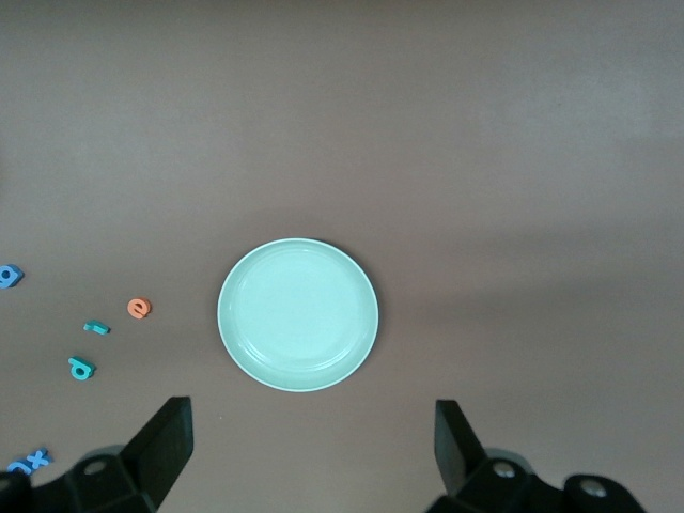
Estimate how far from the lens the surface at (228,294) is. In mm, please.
512 millimetres

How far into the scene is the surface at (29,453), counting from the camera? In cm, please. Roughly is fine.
58 centimetres

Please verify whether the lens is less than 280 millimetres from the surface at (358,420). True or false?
False

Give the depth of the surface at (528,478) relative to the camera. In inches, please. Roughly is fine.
4 inches

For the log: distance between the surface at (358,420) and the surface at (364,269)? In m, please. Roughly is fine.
0.21 metres

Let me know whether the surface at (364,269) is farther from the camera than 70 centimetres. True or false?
False

